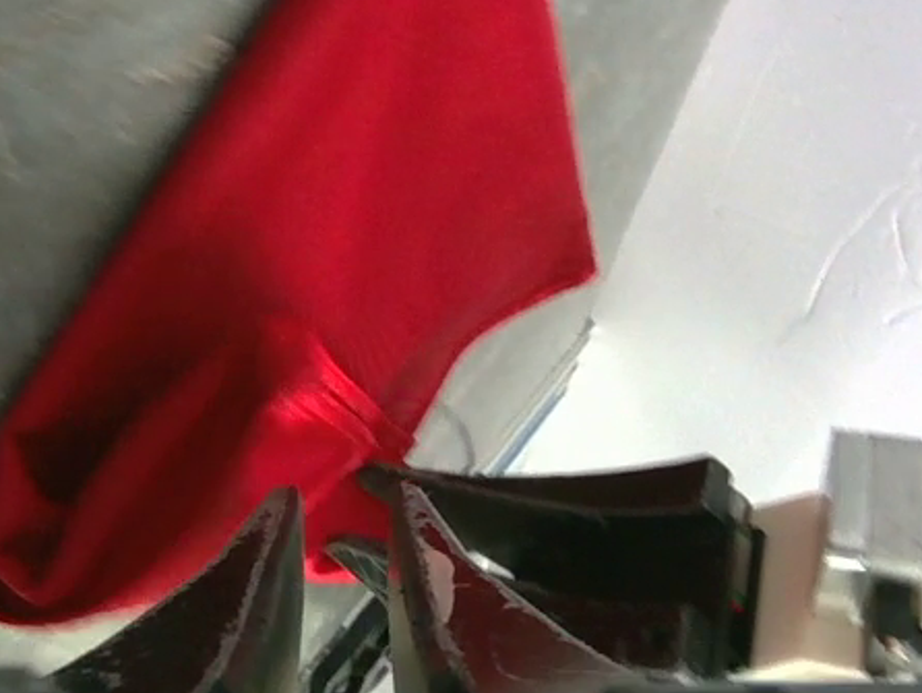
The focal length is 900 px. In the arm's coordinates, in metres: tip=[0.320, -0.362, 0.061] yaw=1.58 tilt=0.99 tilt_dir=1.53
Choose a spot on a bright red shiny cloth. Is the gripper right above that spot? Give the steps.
Bright red shiny cloth: at (360, 224)
Spot straight below the gripper: (176, 402)
Offset right in the image ≈ 0.064 m
Offset up in the image ≈ -0.009 m, ignoring height (the point only appears above the landing spot because of the viewpoint)
Image right, in the arm's axes = (cos(yaw), sin(yaw)) = (cos(1.58), sin(1.58)) = (-0.009, 1.000)
Image up, in the arm's axes = (-sin(yaw), cos(yaw)) = (-1.000, -0.009)
Move = offset right × image right + offset up × image up = 0.064 × (-0.009, 1.000) + (-0.009) × (-1.000, -0.009) = (0.008, 0.064) m
Target = tip + move = (0.320, -0.362) + (0.008, 0.064) = (0.328, -0.298) m
Distance to move = √(0.008² + 0.064²) = 0.064 m
Lined up (within 0.02 m)? 0.064 ≥ 0.02, so no
